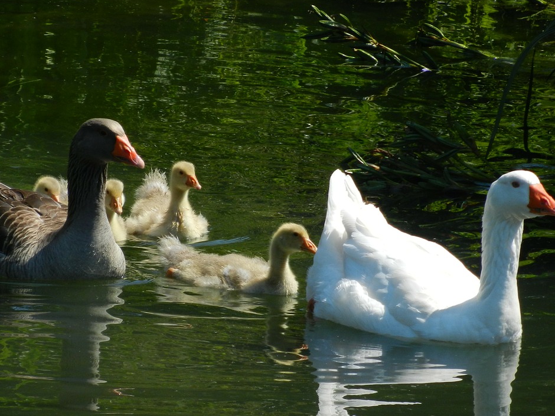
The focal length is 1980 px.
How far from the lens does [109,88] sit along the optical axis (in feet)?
78.4

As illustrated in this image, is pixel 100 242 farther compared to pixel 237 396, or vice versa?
pixel 100 242

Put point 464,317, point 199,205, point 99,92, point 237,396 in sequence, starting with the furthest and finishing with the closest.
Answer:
point 99,92 → point 199,205 → point 464,317 → point 237,396

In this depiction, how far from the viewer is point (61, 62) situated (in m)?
25.8

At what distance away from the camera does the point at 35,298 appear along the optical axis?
14.3 meters

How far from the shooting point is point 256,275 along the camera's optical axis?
15.1m

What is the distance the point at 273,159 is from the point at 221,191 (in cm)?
124

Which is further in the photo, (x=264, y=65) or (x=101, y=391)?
(x=264, y=65)

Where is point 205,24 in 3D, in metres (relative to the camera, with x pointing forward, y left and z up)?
(30.32, 1.10, 2.81)

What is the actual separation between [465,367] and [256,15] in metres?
20.5

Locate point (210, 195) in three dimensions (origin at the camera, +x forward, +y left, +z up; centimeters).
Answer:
(1882, 64, 12)

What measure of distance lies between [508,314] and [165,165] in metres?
7.88

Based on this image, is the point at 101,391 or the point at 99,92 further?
the point at 99,92

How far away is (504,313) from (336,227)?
2.60 meters

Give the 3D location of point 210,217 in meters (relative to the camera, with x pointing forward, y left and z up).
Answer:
(18.49, 0.63, -0.09)

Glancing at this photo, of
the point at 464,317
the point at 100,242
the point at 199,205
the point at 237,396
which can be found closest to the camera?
the point at 237,396

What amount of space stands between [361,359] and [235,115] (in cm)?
1039

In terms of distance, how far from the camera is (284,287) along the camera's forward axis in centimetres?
1520

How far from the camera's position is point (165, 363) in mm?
11449

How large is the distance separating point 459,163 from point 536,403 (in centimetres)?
681

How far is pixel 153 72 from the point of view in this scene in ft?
83.5

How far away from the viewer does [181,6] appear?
32724 millimetres

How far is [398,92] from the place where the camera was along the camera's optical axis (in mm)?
24778
